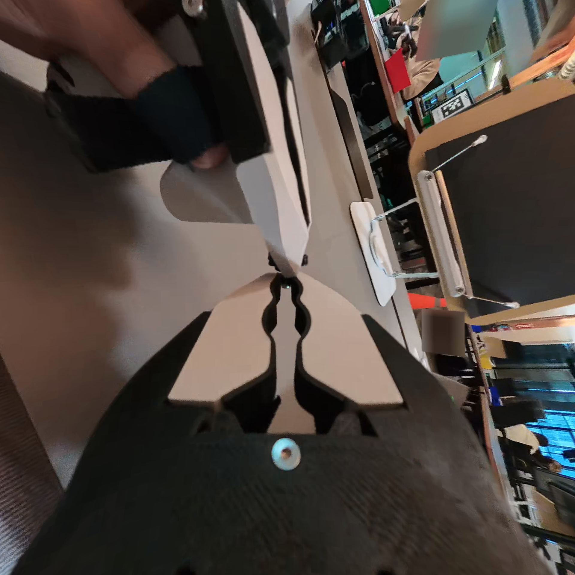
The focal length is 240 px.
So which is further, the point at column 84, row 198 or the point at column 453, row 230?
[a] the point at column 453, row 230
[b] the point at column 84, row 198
[a] the point at column 453, row 230
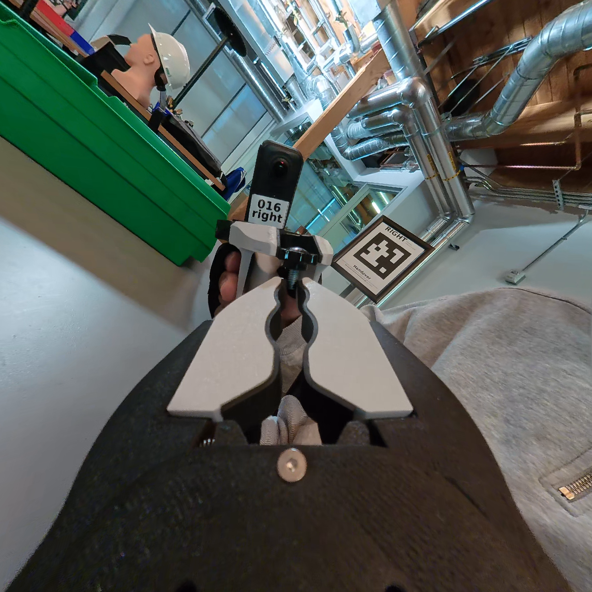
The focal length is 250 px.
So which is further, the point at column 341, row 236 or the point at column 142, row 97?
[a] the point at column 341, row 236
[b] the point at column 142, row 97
[a] the point at column 341, row 236
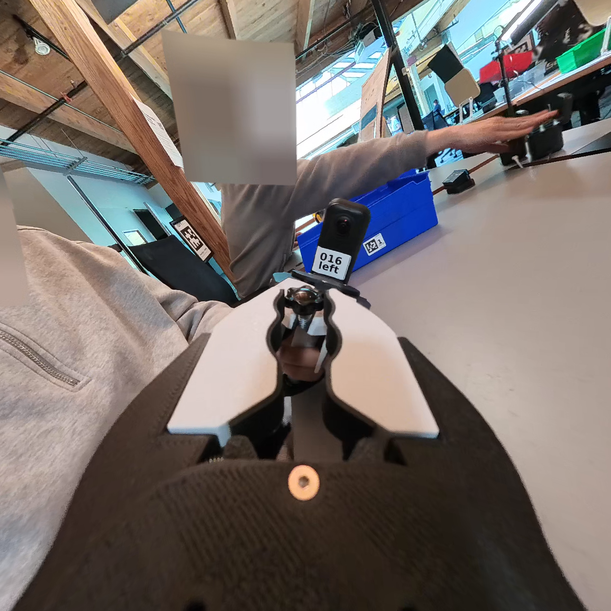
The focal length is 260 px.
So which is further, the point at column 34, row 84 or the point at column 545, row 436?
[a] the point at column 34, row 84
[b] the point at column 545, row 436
[a] the point at column 34, row 84
